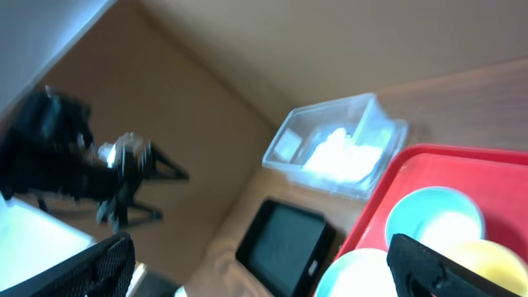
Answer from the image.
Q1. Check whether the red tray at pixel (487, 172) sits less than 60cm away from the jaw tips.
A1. yes

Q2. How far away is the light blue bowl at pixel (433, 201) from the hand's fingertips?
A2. 38.8cm

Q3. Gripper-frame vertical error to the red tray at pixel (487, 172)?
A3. down: 11.7cm

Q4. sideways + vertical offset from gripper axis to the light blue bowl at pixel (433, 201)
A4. right: 25.0cm, down: 16.2cm

